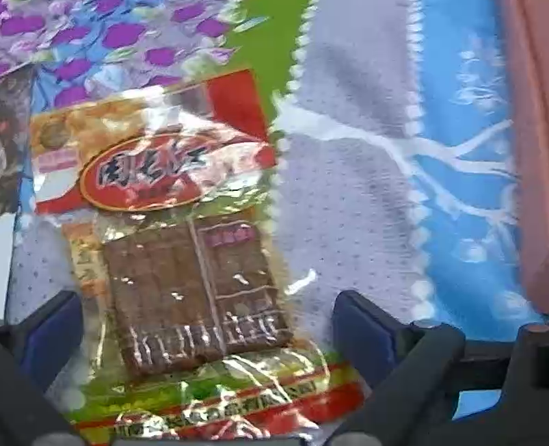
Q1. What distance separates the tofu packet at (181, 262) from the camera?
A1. Around 17.1 centimeters.

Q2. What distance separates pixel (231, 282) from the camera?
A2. Around 16.8 centimeters.

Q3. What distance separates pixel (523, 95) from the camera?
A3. Around 20.5 centimeters.

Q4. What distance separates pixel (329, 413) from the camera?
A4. Around 14.6 centimeters.

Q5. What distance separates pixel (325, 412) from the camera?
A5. Around 14.6 centimeters.

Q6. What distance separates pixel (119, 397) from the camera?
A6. Around 14.5 centimeters.

